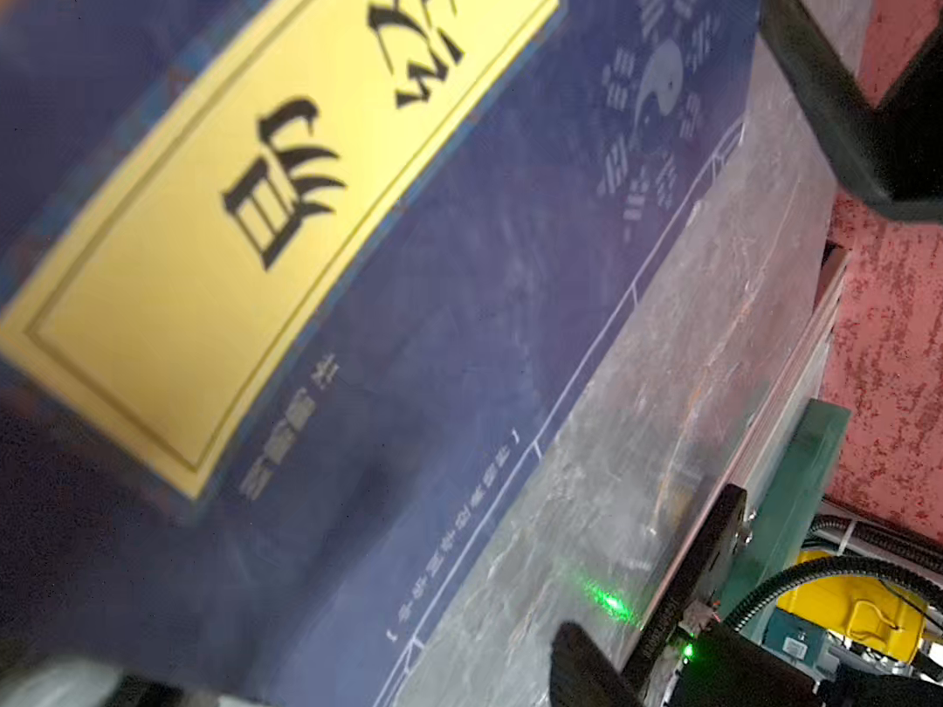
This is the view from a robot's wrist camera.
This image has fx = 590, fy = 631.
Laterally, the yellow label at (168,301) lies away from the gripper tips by 2.4 cm left.
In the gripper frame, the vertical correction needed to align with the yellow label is 6.0 cm up.
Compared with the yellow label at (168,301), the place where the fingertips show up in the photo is lower.
